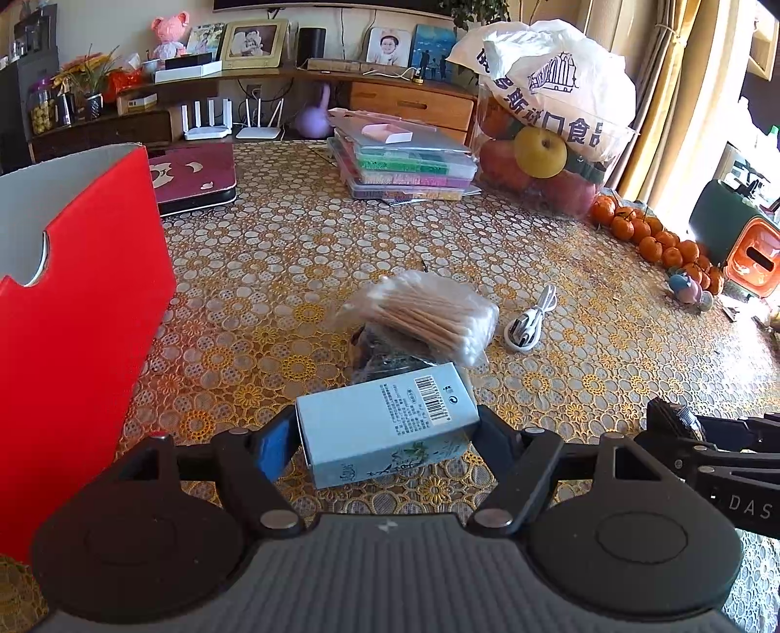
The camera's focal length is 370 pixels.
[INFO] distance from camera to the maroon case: 13.0 inches.
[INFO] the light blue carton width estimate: 1.5 inches.
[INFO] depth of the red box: 4.9 inches.
